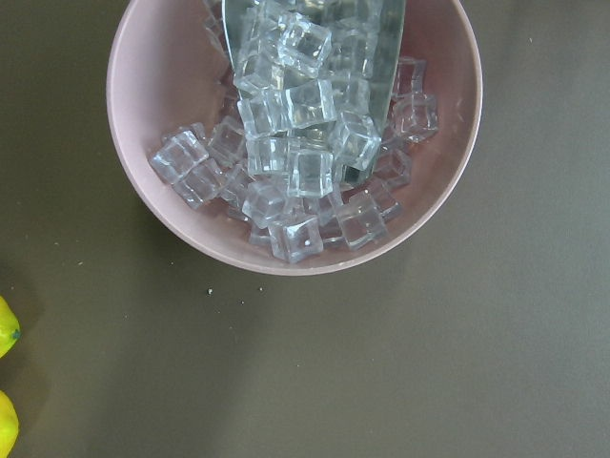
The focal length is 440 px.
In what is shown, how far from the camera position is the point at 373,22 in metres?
0.242

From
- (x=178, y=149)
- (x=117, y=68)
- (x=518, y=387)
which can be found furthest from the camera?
(x=518, y=387)

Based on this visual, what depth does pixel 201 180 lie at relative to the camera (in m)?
0.268

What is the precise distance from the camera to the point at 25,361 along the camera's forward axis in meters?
0.323

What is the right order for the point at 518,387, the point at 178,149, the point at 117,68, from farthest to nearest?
the point at 518,387
the point at 178,149
the point at 117,68

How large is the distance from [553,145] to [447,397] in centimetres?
19.9

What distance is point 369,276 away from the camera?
12.66 inches

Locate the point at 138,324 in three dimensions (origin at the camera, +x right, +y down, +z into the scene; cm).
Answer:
(-12.3, 7.1, 32.3)

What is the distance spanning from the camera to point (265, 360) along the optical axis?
1.050ft

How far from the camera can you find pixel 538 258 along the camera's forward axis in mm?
320

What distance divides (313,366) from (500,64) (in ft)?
0.861

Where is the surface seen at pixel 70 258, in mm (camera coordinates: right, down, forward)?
(-175, 23, 326)

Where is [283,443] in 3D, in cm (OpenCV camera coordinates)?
(-1.6, 15.5, 31.7)

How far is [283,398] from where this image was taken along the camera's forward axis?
31.8cm

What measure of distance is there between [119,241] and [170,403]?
12.3cm

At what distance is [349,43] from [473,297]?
7.71 inches

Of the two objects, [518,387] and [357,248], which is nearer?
[357,248]

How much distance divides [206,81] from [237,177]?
84 millimetres

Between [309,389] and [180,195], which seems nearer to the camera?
[180,195]

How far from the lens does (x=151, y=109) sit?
26.7 cm

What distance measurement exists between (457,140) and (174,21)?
18.1 centimetres

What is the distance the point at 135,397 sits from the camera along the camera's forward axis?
1.051 feet
